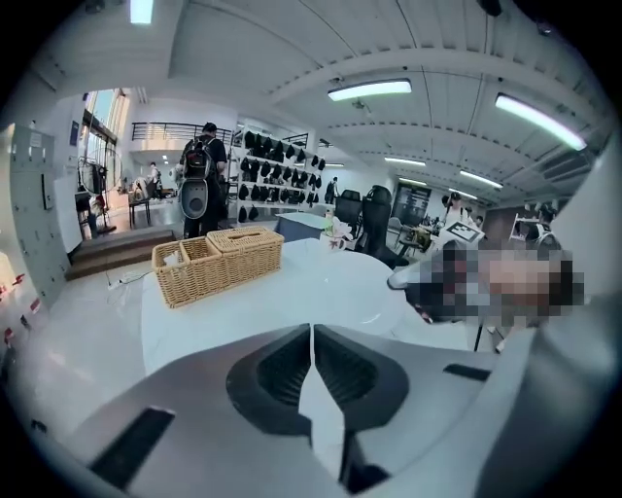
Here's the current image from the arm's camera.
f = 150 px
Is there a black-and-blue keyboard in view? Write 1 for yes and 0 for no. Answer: 0
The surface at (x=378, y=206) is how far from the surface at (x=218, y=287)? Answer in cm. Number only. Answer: 142.5
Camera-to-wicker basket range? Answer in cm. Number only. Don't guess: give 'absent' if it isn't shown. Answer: 26.9
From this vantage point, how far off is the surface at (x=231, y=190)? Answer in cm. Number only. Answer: 243.9
